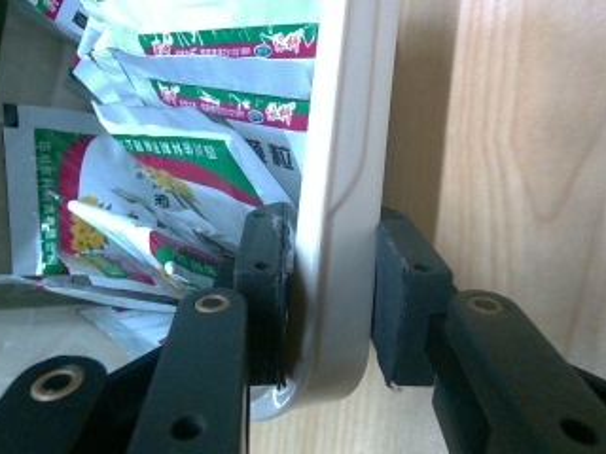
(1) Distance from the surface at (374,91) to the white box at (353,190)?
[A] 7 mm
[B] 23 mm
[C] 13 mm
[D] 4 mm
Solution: [B]
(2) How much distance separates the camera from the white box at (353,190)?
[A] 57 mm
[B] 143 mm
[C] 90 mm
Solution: [C]
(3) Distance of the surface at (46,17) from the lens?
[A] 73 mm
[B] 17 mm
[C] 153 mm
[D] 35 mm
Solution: [C]
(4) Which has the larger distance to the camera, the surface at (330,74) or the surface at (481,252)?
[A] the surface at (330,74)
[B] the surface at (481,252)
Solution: [B]
